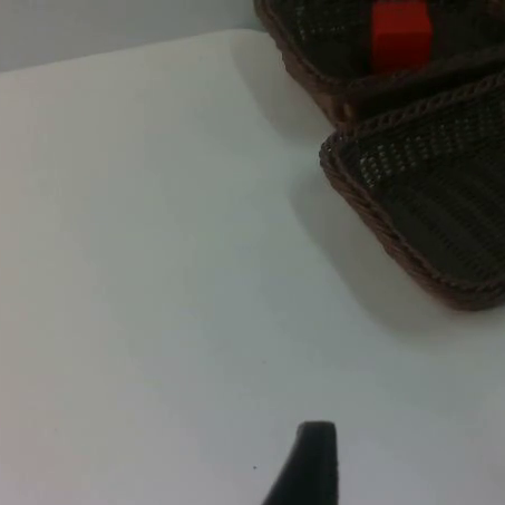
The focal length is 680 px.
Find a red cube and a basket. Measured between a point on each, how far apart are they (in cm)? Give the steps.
Red cube: pixel (401, 30), depth ≈ 61.2 cm
Basket: pixel (444, 173), depth ≈ 57.1 cm
Difference in the image plane ≈ 13.6 cm
Depth difference = 61.2 − 57.1 = 4.1 cm
Distance = √(difference in the image plane² + depth difference²) = √(13.6² + 4.1²) = 14.2 cm
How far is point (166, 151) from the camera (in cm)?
62.0
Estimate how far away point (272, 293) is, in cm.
51.0
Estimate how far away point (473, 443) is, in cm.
42.9
